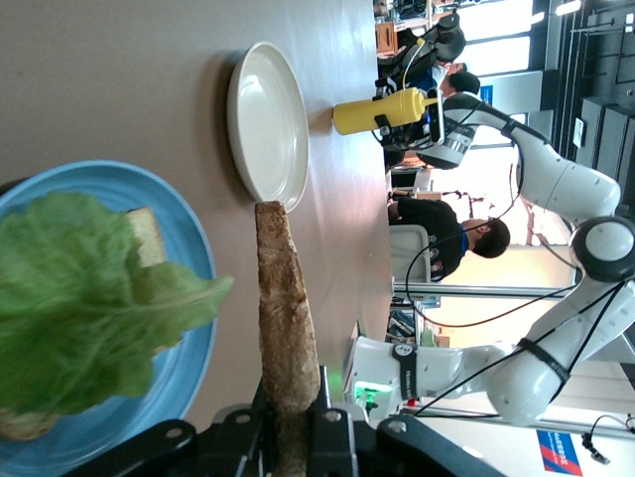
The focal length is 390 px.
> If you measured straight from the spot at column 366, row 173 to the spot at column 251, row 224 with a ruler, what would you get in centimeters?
74.1 cm
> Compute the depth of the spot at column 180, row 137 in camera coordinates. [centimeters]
34.8 cm
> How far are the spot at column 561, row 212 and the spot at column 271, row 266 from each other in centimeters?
86.0 cm
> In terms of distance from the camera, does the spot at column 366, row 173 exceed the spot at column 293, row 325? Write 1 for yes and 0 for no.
1
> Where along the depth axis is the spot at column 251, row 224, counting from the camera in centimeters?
47.6 cm
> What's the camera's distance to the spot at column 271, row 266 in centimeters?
14.7 cm
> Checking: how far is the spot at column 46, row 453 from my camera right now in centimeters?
21.7 cm
